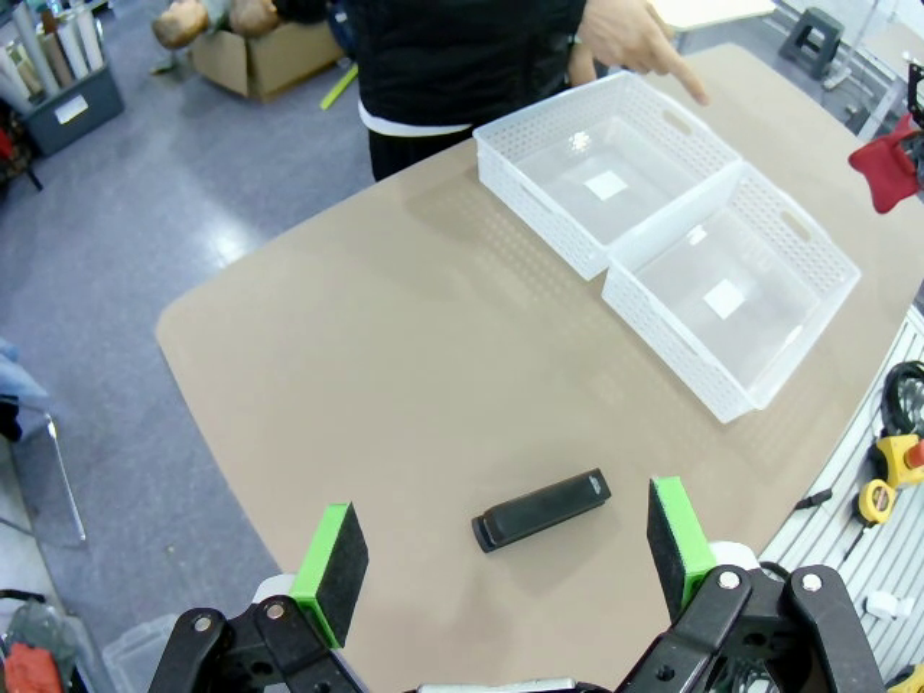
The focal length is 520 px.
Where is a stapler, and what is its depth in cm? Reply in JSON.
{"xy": [542, 508], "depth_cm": 41.3}
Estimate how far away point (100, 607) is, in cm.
112.6
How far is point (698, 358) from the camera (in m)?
0.468
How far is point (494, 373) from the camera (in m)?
0.513
